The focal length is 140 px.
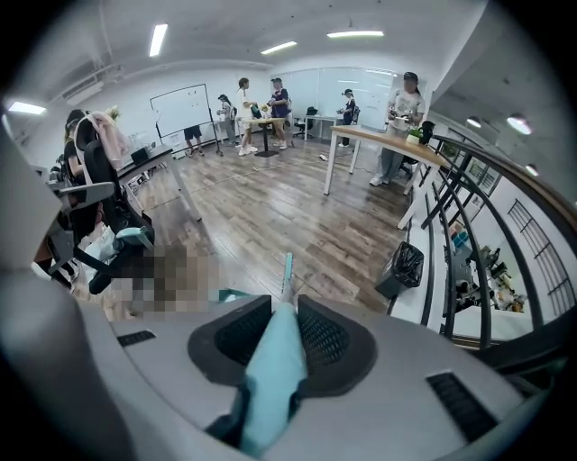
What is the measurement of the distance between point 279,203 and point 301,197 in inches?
10.67

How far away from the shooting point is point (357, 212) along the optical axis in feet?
4.434

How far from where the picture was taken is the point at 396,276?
1.954 feet

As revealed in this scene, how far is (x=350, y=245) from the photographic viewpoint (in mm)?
1061

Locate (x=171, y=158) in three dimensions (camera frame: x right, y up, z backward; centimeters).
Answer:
(-91.7, 56.4, -81.6)

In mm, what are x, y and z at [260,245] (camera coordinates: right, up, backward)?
(-218, -134, -1080)

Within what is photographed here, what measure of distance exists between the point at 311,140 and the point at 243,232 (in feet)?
12.654

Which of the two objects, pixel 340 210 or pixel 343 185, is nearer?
pixel 340 210

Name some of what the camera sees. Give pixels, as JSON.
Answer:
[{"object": "handle", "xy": [273, 373]}]

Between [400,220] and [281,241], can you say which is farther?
[400,220]

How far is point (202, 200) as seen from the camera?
1567mm

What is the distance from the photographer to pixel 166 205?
1.549 meters

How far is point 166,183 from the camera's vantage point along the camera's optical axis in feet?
6.928

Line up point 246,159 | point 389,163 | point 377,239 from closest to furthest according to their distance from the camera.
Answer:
point 377,239, point 389,163, point 246,159

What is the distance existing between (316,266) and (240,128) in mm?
5546

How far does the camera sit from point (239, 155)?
2.795 m

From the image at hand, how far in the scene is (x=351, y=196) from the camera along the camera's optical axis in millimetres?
1548

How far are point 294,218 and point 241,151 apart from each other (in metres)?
2.448
